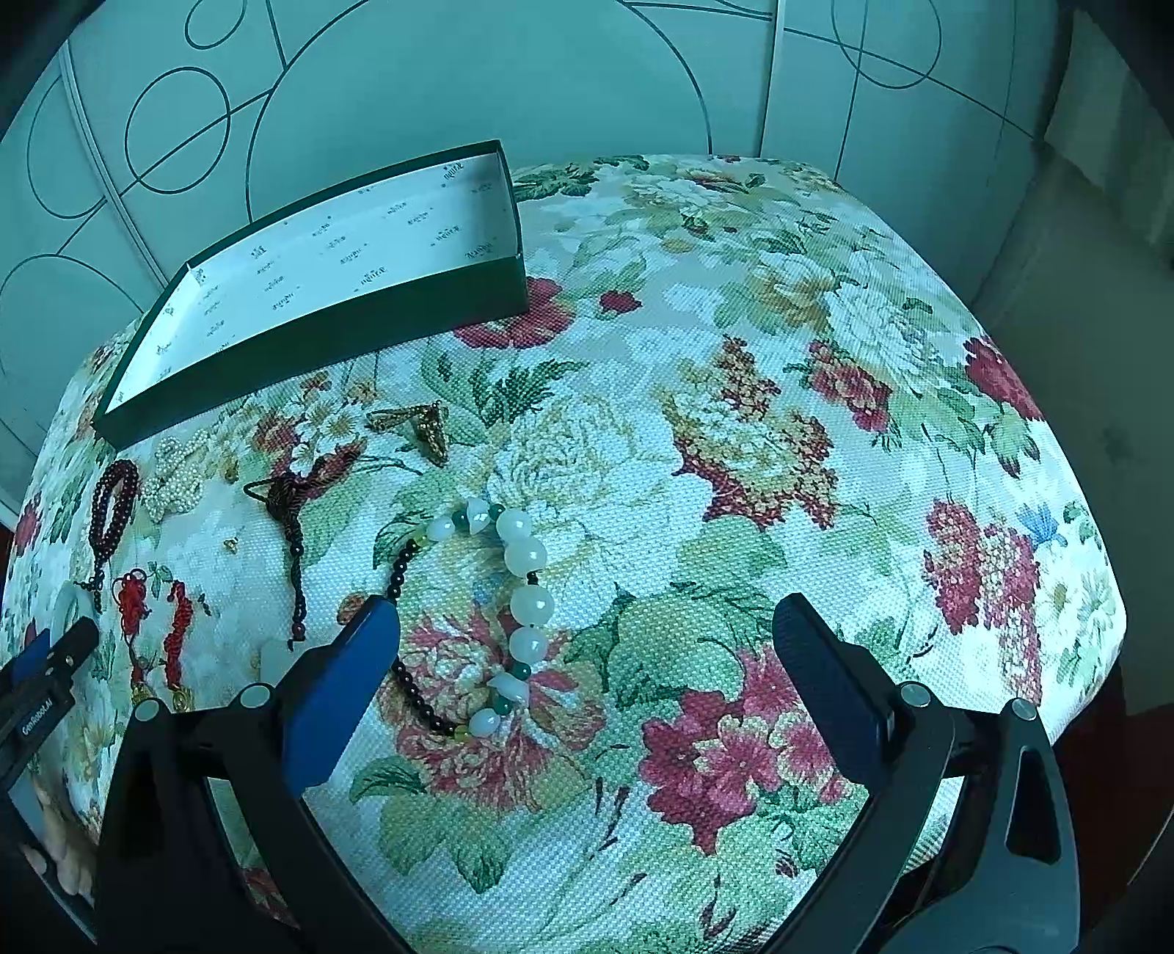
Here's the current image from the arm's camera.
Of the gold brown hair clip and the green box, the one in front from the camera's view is the gold brown hair clip.
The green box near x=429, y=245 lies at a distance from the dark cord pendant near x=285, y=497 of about 19 centimeters.
